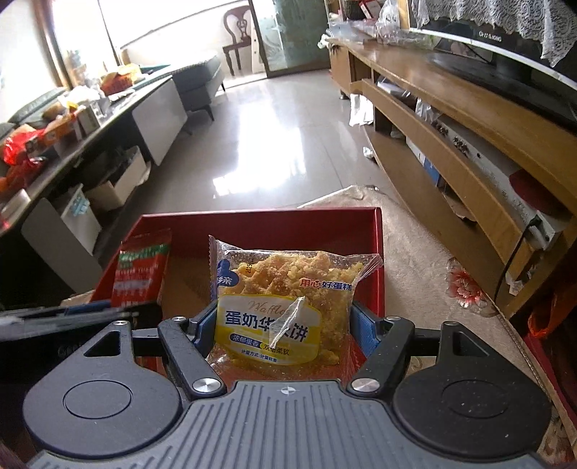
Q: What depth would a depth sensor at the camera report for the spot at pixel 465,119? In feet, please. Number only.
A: 0.9
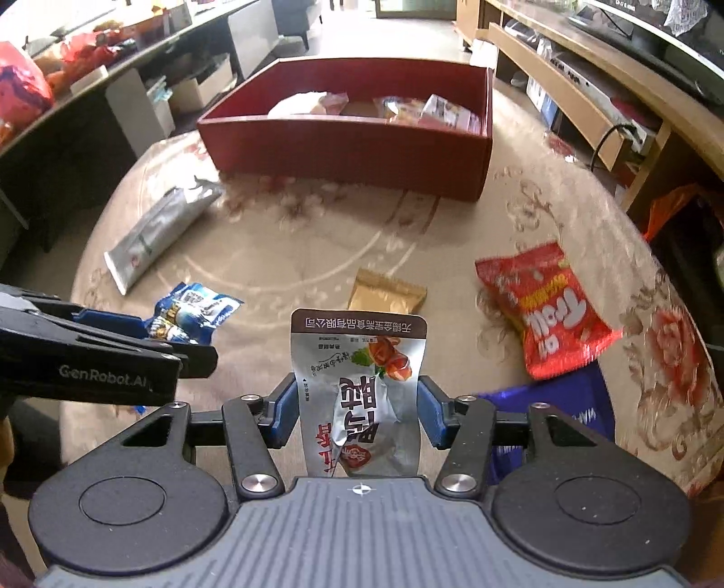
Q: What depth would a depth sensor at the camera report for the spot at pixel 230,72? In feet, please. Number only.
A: 2.9
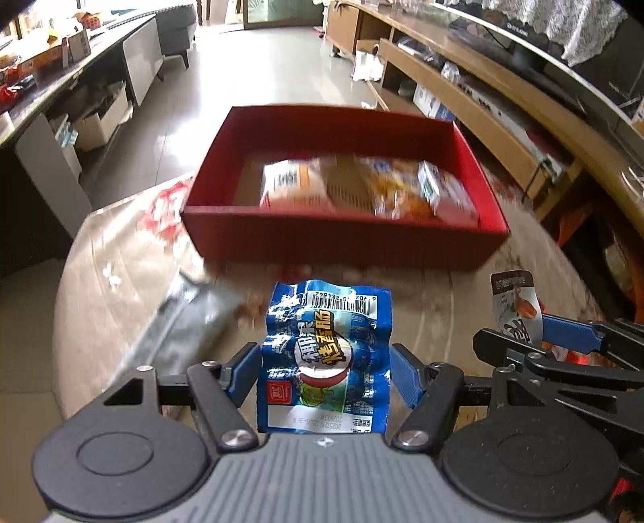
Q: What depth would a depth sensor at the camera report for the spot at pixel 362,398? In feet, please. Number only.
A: 0.4
